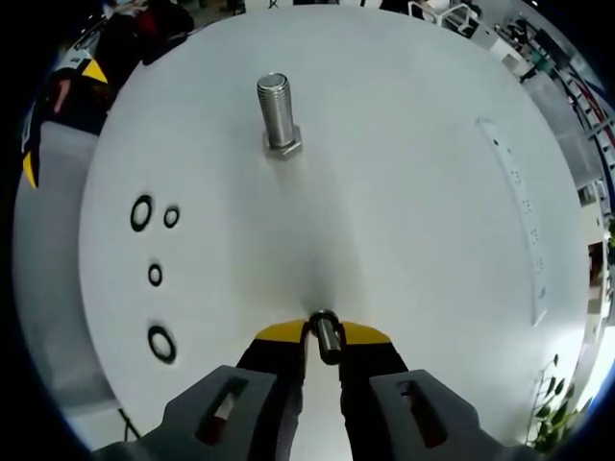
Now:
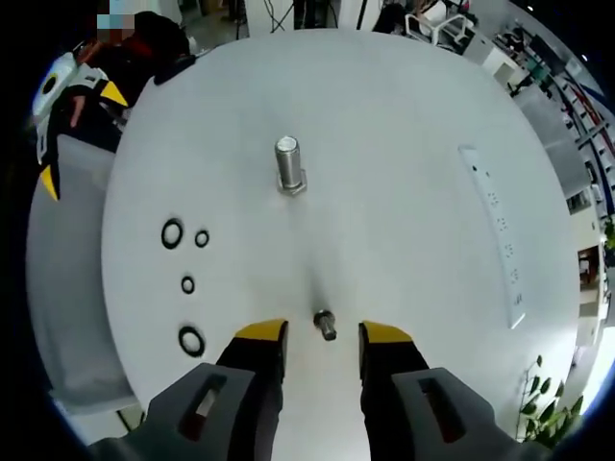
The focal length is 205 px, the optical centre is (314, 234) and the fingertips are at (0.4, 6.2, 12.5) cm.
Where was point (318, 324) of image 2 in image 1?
[316, 327]
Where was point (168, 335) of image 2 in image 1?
[139, 336]
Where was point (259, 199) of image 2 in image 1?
[244, 166]
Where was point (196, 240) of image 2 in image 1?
[165, 219]
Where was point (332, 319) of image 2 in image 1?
[334, 320]
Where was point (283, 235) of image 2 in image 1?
[271, 208]
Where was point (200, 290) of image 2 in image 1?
[168, 280]
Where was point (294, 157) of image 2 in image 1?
[283, 103]
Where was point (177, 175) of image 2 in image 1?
[154, 147]
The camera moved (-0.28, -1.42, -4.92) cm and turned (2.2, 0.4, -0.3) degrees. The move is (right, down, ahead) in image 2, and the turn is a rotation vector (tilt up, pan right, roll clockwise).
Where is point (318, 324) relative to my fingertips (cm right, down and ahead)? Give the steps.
Match in image 1: (316, 327)
Lens distortion: small
With the camera's turn undone = (316, 327) rotated by (-2.2, -0.4, 0.3) degrees = (314, 337)
Disparity in y = 337 - 324 = 13 px
Pixels from centre = 337 - 234 = 103 px
Depth = (focal length × move down - pixels from centre × move ahead) / disparity = (205 × (-1.42) - 103 × (-4.92)) / 13 = (-291.1 - (-506.76)) / 13 = 215.66 / 13 = 16.6 cm
Right of the camera ≈ 0.3 cm
Down from the camera ≈ 7.8 cm
Offset = (right, down, depth) - fingertips = (0.3, 7.8, 16.6) - (0.4, 6.2, 12.5) = (-0.1, 1.6, 4.1) cm
Between the fingers? no
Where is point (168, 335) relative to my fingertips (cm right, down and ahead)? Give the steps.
Match in image 1: (139, 336)
Lens distortion: too large to triangulate
Depth ≈ 16.1 cm
Right of the camera ≈ -16.0 cm
Down from the camera ≈ 11.1 cm
Offset = (right, down, depth) - fingertips = (-16.0, 11.1, 16.1) - (0.4, 6.2, 12.5) = (-16.4, 4.9, 3.6) cm
Between the fingers? no
